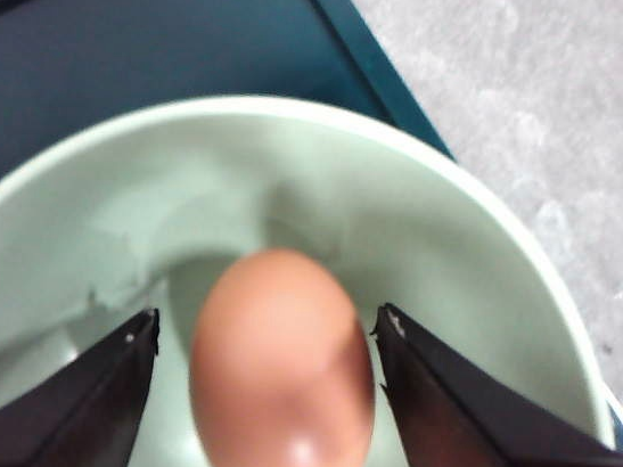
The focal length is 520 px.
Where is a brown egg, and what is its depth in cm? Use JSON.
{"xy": [283, 394], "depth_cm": 10.0}
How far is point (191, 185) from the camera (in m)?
0.126
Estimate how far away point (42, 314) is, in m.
0.120
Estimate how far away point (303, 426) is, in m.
0.098
